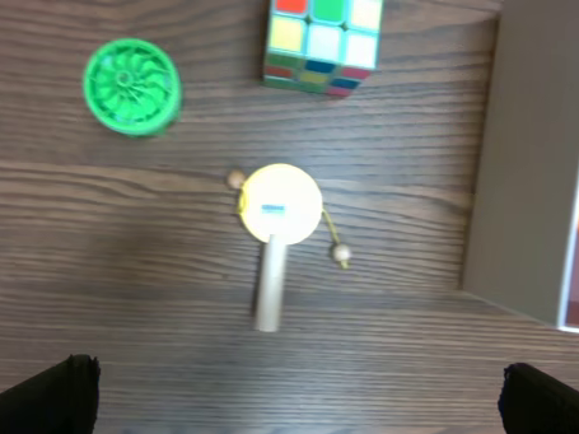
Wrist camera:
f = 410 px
- From the camera's view, to which side is the gripper displaced from the green toy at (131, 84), left or right?
- right
- Would a small leftward step of the gripper, as seen by the wrist camera, shrink its side-to-side gap to the green toy?
- yes
